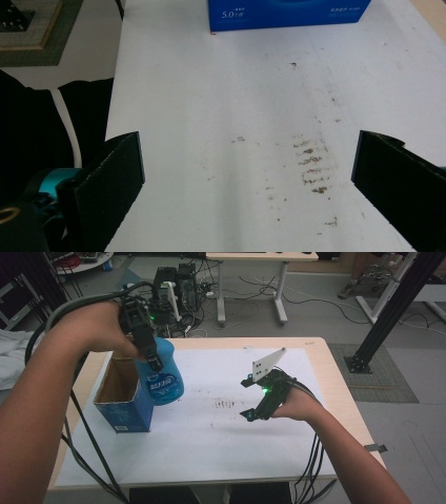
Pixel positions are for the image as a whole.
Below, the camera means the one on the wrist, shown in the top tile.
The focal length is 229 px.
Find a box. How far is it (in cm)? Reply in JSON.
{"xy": [286, 13], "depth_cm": 34.7}
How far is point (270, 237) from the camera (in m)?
0.223
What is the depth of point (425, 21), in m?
0.378
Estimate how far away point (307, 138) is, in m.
0.275
